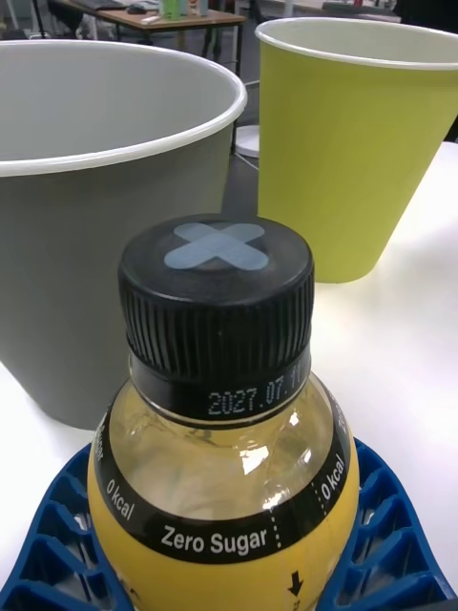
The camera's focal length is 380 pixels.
Is pixel (379,366) nearer the camera than pixel (326,109), or is it the reverse?
(A) pixel (379,366)
(B) pixel (326,109)
(B)
Say which is nearer to the lens: pixel (243,152) or pixel (49,45).
(A) pixel (243,152)
(B) pixel (49,45)
(B)
I'd like the distance from the camera to pixel (26,145).
(A) 0.28 meters
(B) 0.41 meters
(C) 0.14 meters
(D) 0.20 meters
(A)
What distance separates pixel (372,169) from the camera?
(A) 0.70 meters
(B) 0.33 meters
(C) 0.48 meters
(B)
Distance of pixel (318,120) from the lens?
(A) 0.55 meters
(B) 0.31 meters
(B)
Q: distance between pixel (49,45) and pixel (379,366)?
(A) 0.38 meters
(B) 0.20 meters
(C) 0.71 meters
(A)
Length of the straight line joining pixel (326,109) and pixel (372,169)?
(A) 0.02 meters
(B) 0.07 meters
(C) 0.04 meters
(D) 0.01 meters
(B)
